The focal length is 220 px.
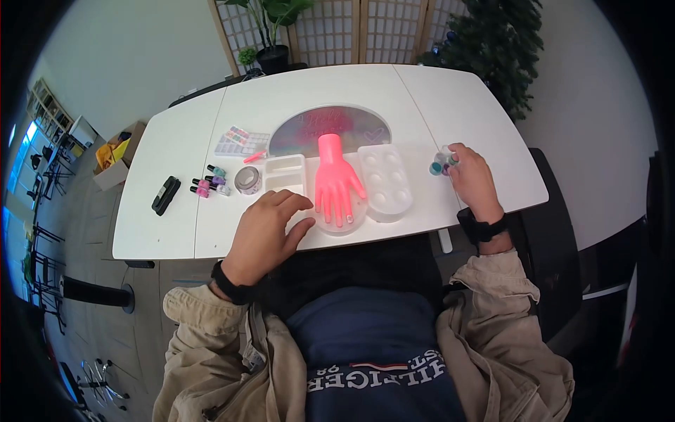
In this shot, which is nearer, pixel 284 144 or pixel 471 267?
pixel 471 267

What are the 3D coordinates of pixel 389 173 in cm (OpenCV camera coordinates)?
(11.1, -6.5, 41.7)

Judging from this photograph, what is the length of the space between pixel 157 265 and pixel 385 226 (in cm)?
159.1

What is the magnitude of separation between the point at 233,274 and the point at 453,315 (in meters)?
0.457

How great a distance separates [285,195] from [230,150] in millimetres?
307

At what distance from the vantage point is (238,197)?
17.75 inches

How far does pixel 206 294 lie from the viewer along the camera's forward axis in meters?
0.244

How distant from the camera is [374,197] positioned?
401mm

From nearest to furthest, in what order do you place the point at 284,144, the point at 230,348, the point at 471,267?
1. the point at 230,348
2. the point at 471,267
3. the point at 284,144

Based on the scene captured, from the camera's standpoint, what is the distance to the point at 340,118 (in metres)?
0.363

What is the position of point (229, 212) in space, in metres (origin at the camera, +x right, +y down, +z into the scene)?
(-0.232, 0.015, 0.441)

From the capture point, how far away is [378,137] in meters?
0.415

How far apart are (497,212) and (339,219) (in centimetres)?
27.7

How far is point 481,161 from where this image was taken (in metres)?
0.325

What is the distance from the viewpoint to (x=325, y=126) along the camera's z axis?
1.224 feet

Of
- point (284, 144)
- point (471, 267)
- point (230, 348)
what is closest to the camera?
point (230, 348)

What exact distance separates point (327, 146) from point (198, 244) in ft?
1.179

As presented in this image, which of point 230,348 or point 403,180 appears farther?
point 403,180

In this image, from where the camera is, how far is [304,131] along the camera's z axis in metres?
0.379

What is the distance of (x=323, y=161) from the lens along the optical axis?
1.303 feet

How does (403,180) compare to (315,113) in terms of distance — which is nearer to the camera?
(315,113)

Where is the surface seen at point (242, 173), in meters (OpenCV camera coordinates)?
(-0.205, -0.072, 0.449)

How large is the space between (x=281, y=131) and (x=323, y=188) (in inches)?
5.14
